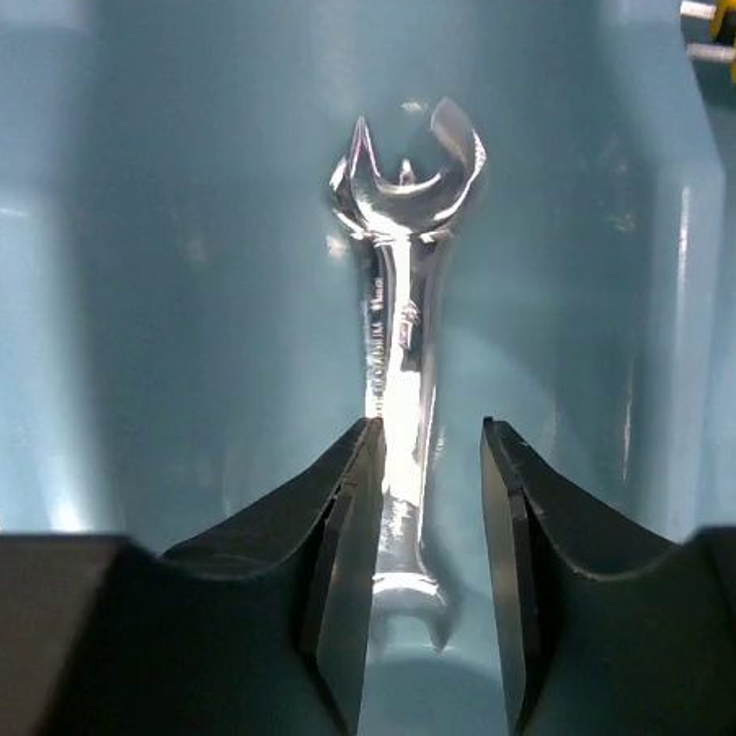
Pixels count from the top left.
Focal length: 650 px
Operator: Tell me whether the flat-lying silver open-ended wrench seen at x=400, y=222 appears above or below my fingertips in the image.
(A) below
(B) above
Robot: B
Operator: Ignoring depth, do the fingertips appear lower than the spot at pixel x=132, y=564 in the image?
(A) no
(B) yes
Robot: A
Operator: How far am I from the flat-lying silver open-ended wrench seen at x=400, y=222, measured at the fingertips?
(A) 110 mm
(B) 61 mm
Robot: B
